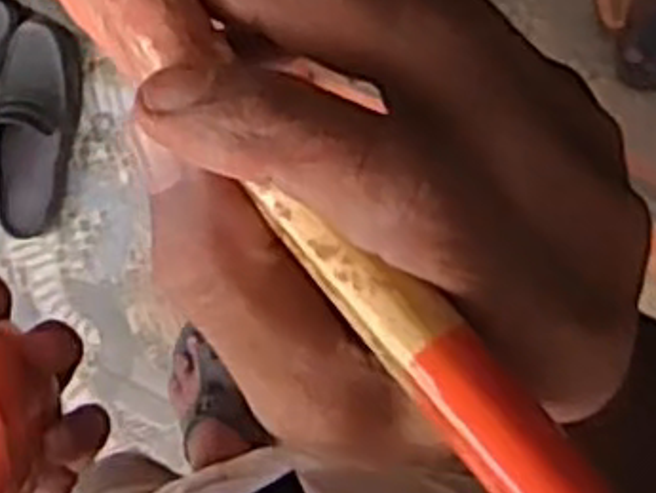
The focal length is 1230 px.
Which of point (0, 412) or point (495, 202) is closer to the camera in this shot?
point (495, 202)

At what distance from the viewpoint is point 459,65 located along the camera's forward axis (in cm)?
21.4

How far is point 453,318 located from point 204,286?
0.050 metres

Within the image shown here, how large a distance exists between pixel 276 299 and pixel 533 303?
48 mm

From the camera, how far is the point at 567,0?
150.2 centimetres

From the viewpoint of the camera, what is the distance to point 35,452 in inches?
17.91

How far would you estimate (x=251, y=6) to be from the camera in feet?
0.719

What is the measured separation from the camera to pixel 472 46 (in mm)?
214

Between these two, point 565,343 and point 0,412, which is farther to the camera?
point 0,412

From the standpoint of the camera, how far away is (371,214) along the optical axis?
20.0 centimetres

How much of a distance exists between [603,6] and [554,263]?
1.332m

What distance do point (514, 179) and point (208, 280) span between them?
59 mm

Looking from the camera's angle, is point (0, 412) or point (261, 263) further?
point (0, 412)

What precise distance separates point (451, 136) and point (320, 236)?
0.029 meters

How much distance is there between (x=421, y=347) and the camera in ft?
0.658

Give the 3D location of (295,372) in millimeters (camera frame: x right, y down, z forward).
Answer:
(-6, 24, 239)

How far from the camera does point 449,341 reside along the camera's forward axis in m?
0.201

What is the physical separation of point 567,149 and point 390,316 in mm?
53

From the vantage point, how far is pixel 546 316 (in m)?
0.216

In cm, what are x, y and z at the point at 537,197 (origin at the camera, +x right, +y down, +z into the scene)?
(3.7, -0.9, 22.3)

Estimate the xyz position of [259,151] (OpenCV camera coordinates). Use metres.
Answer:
(-0.011, -0.016, 0.202)
